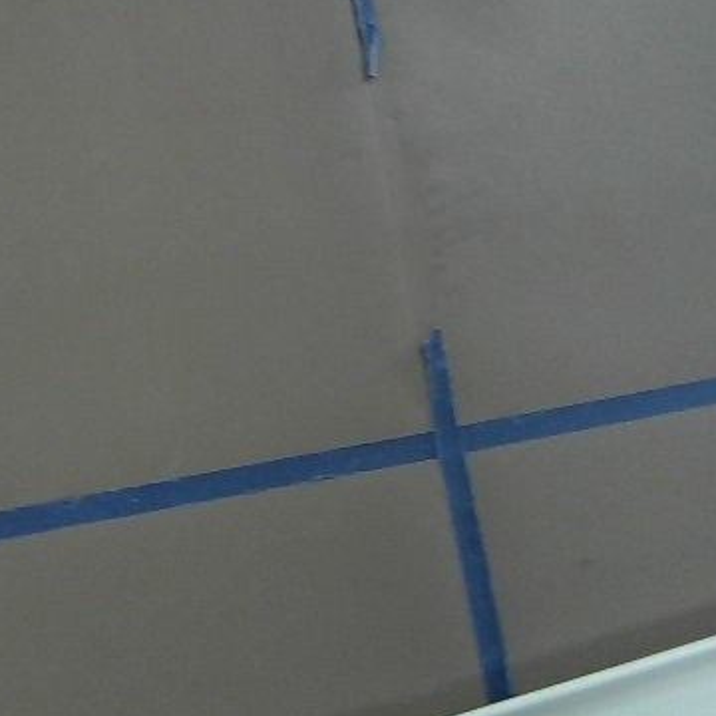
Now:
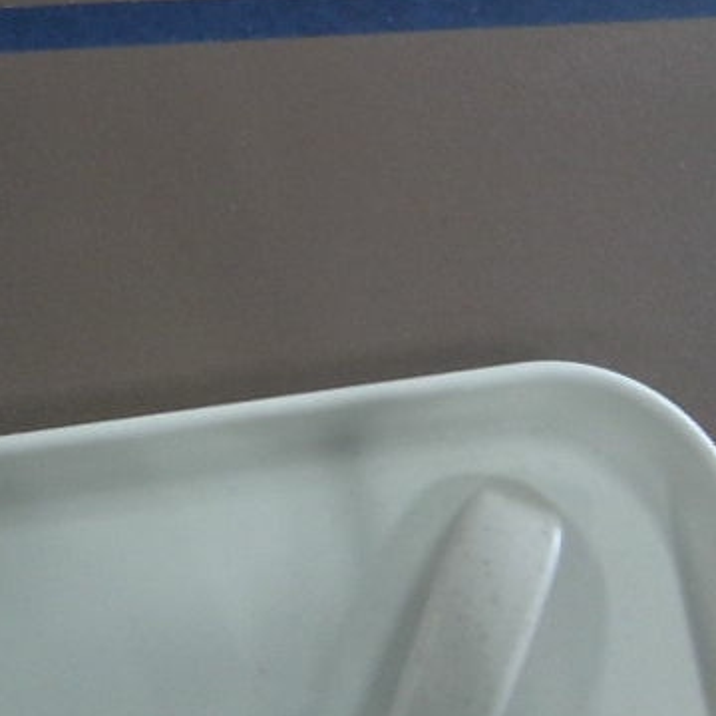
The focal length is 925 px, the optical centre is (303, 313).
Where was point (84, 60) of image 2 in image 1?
[644, 428]
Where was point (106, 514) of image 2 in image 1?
[714, 677]
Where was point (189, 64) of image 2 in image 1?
[697, 424]
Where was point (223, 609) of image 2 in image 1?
out of view
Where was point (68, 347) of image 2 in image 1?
[672, 590]
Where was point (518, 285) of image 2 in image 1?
out of view
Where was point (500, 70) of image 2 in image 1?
out of view
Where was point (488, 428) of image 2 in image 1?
out of view
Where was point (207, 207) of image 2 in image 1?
out of view
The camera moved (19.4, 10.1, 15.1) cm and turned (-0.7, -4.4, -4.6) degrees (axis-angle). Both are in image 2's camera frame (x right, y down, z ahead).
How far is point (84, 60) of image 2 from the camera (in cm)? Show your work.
In image 1: (644, 428)
Lens distortion: small
Without the rotation = (644, 428) rotated by (0.7, 4.4, 4.6) degrees = (716, 451)
Disparity in x = 716 − 84 = 632 px
Pixels from centre = 716 − 303 = 413 px
Depth = (focal length × move right − pixels from centre × move ahead) ÷ disparity = (925 × 19.4 − 413 × 15.1) ÷ 632 = (17945 − 6236.3) ÷ 632 = 11708.7 ÷ 632 = 18.5 cm
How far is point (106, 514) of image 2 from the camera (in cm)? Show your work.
In image 1: (714, 677)
Lens distortion: small
Without the rotation = (714, 677) rotated by (0.7, 4.4, 4.6) degrees = (768, 713)
Disparity in x = 768 − 106 = 662 px
Pixels from centre = 768 − 303 = 465 px
Depth = (focal length × move right − pixels from centre × move ahead) ÷ disparity = (925 × 19.4 − 465 × 15.1) ÷ 662 = (17945 − 7021.5) ÷ 662 = 10923.5 ÷ 662 = 16.5 cm
